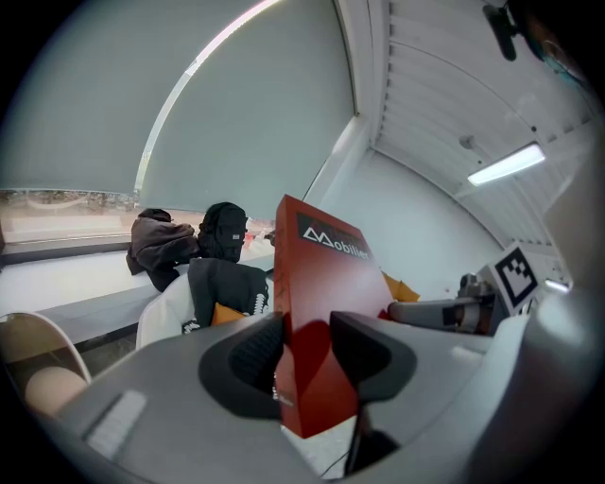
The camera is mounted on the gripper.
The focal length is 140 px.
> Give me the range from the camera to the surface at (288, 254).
11.8 centimetres
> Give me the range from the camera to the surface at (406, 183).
223.0 centimetres
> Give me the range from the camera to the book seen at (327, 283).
11.9 centimetres
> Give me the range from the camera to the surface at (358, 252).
16.8 centimetres
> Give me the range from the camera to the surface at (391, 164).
227.6 centimetres
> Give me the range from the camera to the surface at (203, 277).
60.2 centimetres
